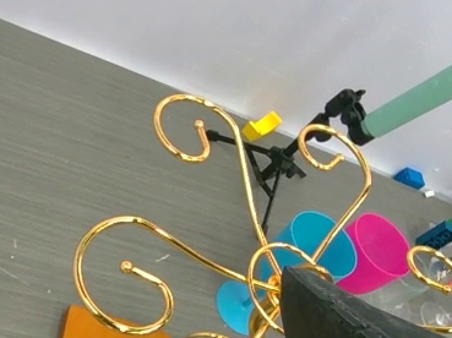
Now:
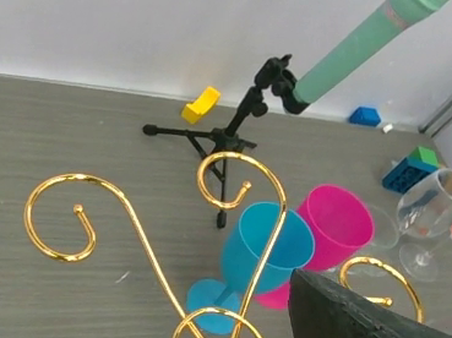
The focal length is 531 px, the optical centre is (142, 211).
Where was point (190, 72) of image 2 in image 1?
[259, 94]
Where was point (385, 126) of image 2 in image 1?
[427, 191]
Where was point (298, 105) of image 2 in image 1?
[363, 137]
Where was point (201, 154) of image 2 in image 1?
[254, 170]
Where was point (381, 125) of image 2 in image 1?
[424, 189]
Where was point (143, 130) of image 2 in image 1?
[205, 134]
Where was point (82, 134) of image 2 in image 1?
[149, 123]
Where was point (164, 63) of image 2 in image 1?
[237, 79]
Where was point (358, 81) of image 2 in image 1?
[413, 140]
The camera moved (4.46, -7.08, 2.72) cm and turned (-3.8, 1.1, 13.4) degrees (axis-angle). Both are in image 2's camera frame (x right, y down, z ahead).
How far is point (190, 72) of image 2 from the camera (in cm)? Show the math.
In image 1: (259, 94)
Lens distortion: small
Corrected for the turn = (259, 94) rotated by (3.8, -1.1, -13.4) degrees = (216, 34)
Shift in y = 34 − 72 = -38 px
Pixels from centre = 34 − 211 = -177 px
Depth = (focal length × move down − pixels from centre × move ahead) ÷ shift = (531 × (-7.08) − (-177) × 2.72) ÷ (-38) = (-3759.48 − (-481.44)) ÷ (-38) = -3278.04 ÷ (-38) = 86.3 cm
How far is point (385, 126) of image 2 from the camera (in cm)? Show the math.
In image 1: (427, 191)
Lens distortion: small
Corrected for the turn = (427, 191) rotated by (3.8, -1.1, -13.4) degrees = (400, 92)
Shift in y = 92 − 126 = -34 px
Pixels from centre = 92 − 211 = -119 px
Depth = (focal length × move down − pixels from centre × move ahead) ÷ shift = (531 × (-7.08) − (-119) × 2.72) ÷ (-34) = (-3759.48 − (-323.68)) ÷ (-34) = -3435.8 ÷ (-34) = 101.1 cm
